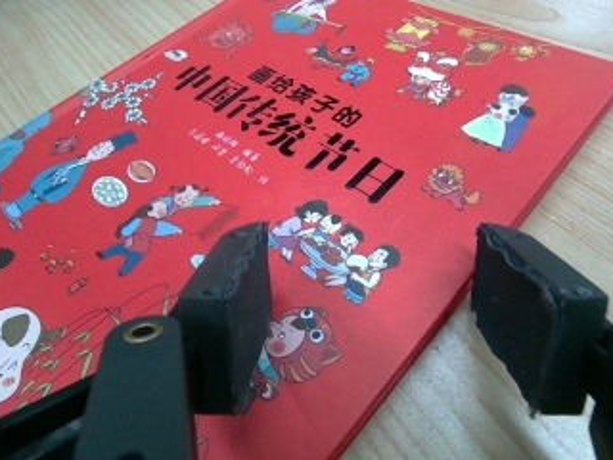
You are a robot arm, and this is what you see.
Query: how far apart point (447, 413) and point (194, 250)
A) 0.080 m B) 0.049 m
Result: A)
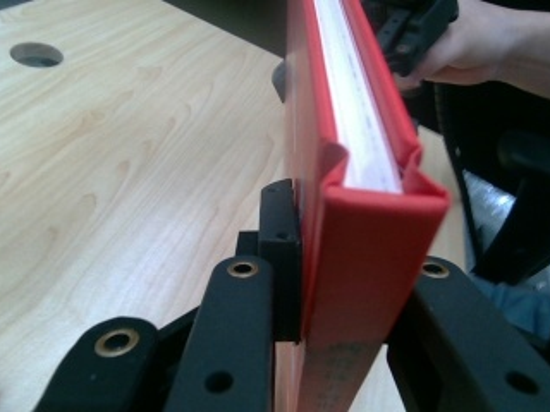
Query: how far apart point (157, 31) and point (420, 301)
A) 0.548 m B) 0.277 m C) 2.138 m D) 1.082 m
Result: A)
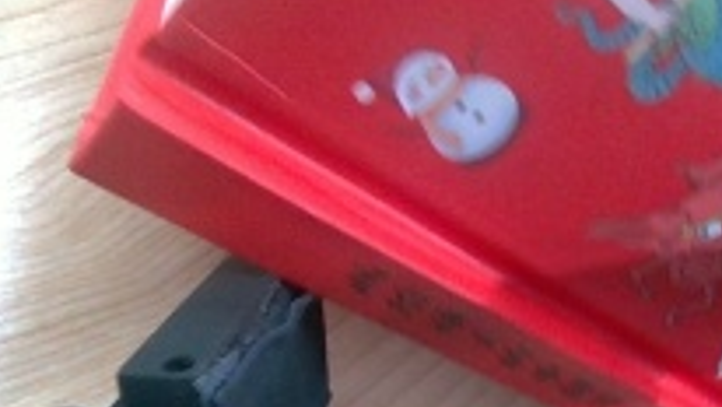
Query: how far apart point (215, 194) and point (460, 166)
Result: 0.027 m
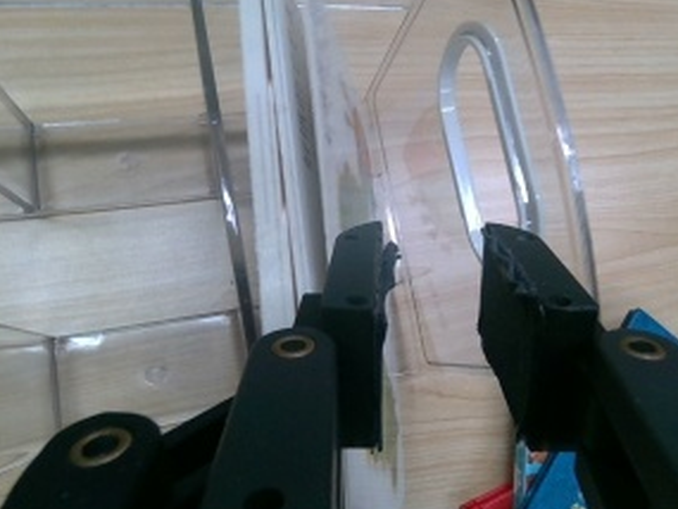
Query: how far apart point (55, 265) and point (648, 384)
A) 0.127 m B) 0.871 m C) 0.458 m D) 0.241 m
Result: D)
